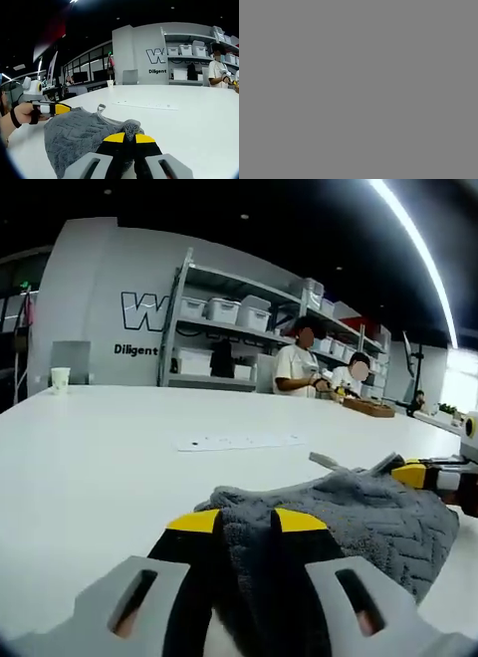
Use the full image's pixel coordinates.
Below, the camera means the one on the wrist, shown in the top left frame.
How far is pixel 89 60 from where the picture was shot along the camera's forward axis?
13.869 feet

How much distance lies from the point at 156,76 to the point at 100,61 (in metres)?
2.626

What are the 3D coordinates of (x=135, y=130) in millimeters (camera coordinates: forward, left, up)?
(107, -21, -56)

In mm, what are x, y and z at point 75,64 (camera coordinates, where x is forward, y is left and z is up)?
(4928, 2890, 1629)

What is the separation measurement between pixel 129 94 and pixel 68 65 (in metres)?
6.376

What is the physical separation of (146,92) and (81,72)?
9.056 ft

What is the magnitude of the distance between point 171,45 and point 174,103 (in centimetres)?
238.1

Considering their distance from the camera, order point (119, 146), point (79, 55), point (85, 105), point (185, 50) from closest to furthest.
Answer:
point (119, 146) < point (85, 105) < point (185, 50) < point (79, 55)

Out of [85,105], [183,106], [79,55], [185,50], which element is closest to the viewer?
[183,106]

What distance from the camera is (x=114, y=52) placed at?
2667 millimetres

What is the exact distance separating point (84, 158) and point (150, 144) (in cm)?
6.4

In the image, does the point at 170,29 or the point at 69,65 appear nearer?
the point at 170,29

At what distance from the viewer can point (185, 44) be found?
1295 millimetres

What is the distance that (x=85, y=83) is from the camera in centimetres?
252.5

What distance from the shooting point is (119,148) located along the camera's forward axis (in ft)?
0.223

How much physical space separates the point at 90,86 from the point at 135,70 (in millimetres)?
1307

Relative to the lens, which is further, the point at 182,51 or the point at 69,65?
the point at 69,65

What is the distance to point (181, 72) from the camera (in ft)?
5.451

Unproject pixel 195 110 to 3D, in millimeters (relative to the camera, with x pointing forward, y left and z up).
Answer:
(216, -274, -72)

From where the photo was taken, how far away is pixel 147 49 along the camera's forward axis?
2.339m

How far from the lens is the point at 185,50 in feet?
4.342

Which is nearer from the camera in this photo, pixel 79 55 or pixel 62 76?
pixel 79 55

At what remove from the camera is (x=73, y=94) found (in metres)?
2.375
